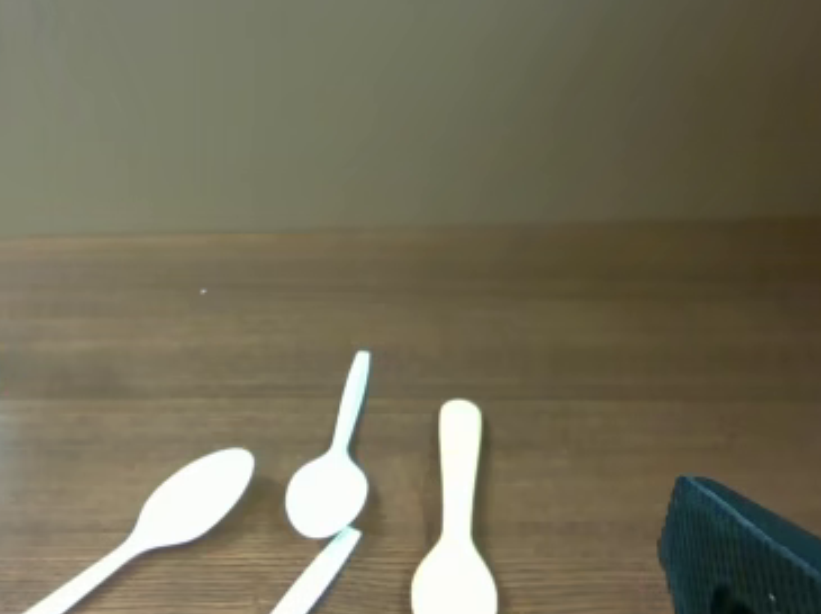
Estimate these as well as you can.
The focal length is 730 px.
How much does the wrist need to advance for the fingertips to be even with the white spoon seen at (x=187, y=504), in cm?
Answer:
Roughly 18.8 centimetres ahead of the tips.
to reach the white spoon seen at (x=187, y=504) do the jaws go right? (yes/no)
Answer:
no
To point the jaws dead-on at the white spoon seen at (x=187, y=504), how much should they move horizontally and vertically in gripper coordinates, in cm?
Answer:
You'd move 5.8 centimetres left and 18.4 centimetres down.
